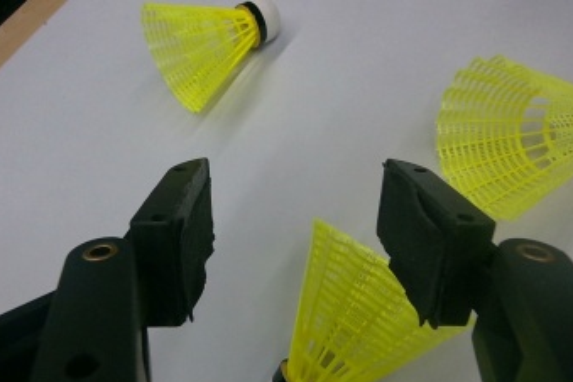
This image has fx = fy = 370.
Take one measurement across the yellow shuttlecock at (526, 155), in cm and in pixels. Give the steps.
Actual span ≈ 5.8 cm
Edge pixels: (509, 218), (548, 74)
Span in the image = √((548 − 509)² + (218 − 74)²) = 149 px
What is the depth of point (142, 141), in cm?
23.6
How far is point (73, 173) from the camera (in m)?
0.24
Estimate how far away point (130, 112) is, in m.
0.25
